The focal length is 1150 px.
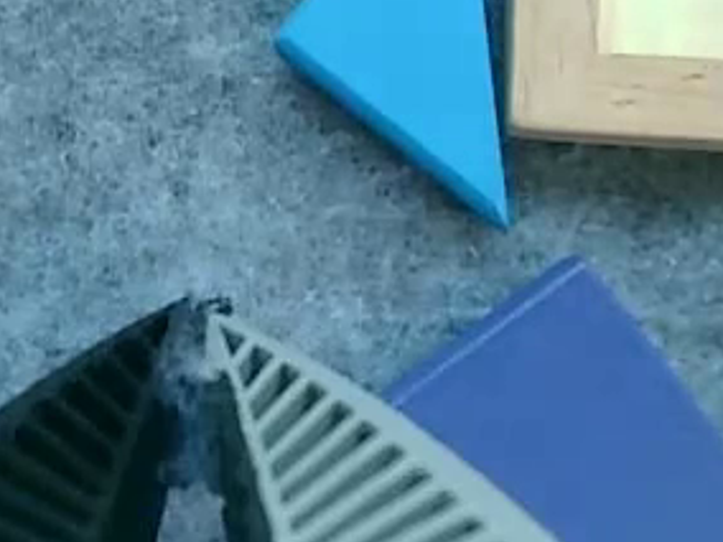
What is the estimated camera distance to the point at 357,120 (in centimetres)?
13.5

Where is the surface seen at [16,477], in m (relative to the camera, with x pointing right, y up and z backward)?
(-0.029, -0.017, -0.097)

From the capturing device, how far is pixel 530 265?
135 millimetres

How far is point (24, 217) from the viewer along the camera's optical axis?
13.4cm

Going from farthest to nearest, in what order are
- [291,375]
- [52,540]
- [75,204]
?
[75,204]
[291,375]
[52,540]

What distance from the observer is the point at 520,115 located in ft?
0.41

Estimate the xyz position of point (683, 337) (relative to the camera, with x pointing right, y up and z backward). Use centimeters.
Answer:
(3.6, -0.7, -13.5)

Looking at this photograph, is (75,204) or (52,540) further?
(75,204)

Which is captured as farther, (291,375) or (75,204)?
(75,204)

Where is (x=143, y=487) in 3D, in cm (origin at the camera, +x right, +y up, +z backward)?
(-2.0, -2.0, -10.8)

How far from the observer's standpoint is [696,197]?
0.445ft

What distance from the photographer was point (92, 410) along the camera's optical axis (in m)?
0.11

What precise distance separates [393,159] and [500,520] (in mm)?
54

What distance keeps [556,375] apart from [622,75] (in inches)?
1.31

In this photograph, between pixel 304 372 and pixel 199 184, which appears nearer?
pixel 304 372

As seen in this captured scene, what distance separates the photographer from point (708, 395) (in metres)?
0.14

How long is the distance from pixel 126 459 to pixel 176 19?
0.06 metres

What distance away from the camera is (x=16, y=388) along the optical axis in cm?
13.4

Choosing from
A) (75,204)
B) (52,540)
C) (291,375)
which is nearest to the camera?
(52,540)

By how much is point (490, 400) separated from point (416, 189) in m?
0.03

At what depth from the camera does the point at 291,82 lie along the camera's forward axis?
0.14 m

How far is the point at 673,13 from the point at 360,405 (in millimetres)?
61
